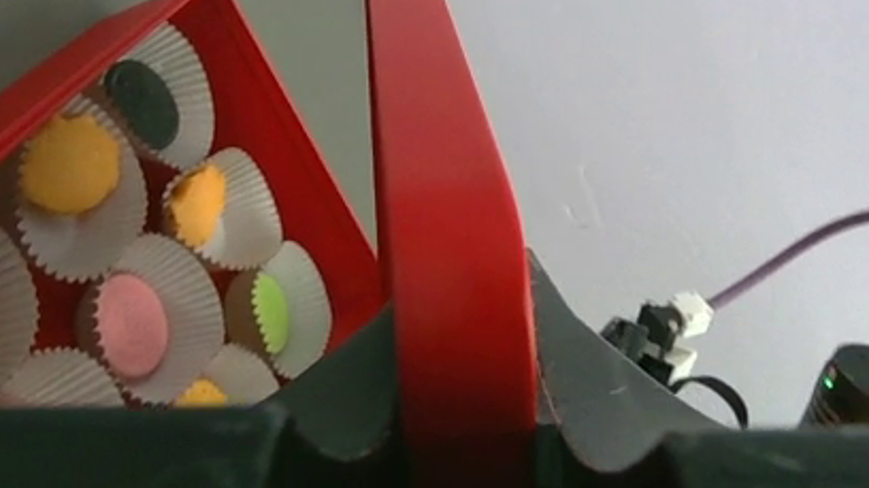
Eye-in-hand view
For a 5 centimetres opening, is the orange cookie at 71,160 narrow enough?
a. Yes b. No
a. Yes

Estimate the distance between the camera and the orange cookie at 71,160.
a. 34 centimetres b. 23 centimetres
a. 34 centimetres

